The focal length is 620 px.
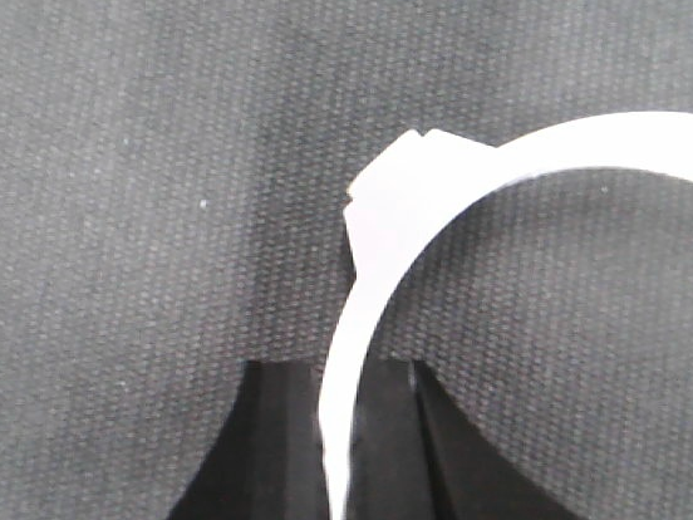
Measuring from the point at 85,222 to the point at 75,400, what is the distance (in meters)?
0.037

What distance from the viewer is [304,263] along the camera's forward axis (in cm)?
13.2

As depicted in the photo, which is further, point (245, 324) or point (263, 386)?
point (245, 324)

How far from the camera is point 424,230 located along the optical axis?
0.113 m

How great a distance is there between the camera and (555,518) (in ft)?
0.238

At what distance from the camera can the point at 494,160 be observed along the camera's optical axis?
11.6 centimetres

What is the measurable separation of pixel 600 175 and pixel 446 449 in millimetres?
75

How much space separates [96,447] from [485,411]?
0.080 meters

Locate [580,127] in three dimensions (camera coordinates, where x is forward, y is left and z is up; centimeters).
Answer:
(11.4, -4.3, 2.4)

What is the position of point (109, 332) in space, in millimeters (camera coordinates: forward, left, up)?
(131, 50, -15)

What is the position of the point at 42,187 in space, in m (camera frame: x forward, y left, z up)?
(0.132, 0.065, 0.015)

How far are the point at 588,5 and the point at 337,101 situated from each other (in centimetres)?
5.8

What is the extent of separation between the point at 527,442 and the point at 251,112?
3.54 inches

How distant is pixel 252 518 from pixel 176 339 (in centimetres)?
6.1

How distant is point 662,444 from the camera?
0.130m

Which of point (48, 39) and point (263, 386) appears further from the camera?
point (48, 39)

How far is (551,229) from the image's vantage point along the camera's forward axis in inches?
5.19

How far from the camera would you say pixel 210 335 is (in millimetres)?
131

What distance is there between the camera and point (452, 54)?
0.438 ft

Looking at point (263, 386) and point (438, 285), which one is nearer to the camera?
point (263, 386)

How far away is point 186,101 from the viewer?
0.133m
